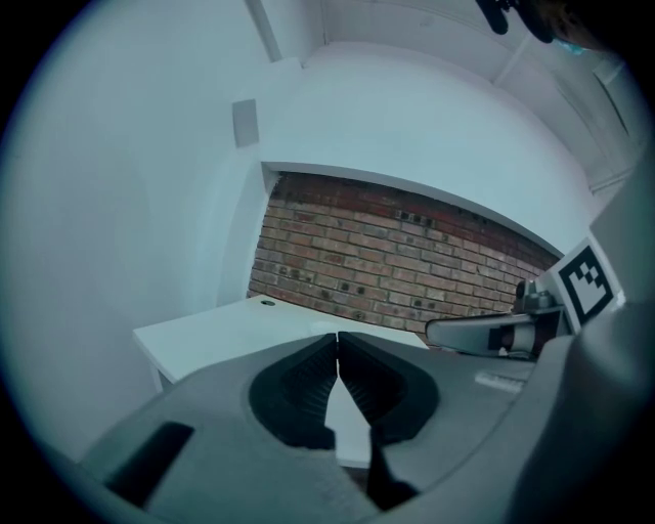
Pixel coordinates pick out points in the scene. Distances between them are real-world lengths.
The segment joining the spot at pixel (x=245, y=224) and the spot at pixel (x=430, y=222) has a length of 91.1 cm.
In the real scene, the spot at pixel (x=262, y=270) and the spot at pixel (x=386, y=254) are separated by 62.6 cm, point to point.
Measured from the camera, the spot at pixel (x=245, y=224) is 67.3 cm away.
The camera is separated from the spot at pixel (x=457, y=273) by 65.8 cm.
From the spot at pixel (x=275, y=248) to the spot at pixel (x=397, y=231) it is 61.2 cm.
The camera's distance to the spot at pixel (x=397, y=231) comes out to 70.6 cm.
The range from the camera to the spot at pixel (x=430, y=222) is 68.8 cm.
